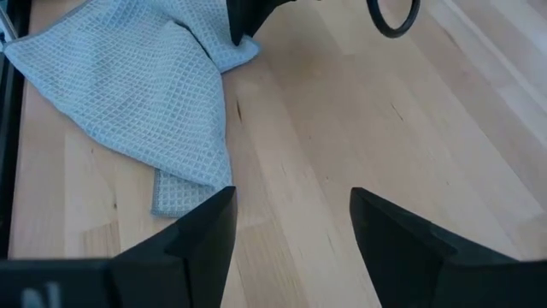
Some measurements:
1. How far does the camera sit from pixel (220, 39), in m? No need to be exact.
0.32 meters.
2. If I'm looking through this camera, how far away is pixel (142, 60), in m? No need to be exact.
0.33 meters.
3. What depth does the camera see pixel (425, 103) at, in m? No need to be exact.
0.31 meters.
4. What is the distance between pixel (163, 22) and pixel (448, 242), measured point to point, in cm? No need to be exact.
38 centimeters.
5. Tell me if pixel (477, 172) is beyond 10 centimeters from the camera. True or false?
True.
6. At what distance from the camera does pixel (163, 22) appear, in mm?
344 millimeters.
